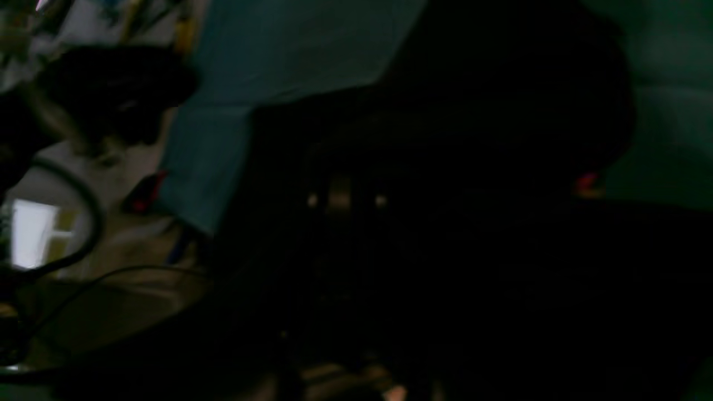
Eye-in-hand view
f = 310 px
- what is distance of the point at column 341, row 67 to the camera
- 28.5 cm
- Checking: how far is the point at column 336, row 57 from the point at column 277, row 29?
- 13.0 cm
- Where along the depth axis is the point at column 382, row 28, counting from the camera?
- 25.8 cm
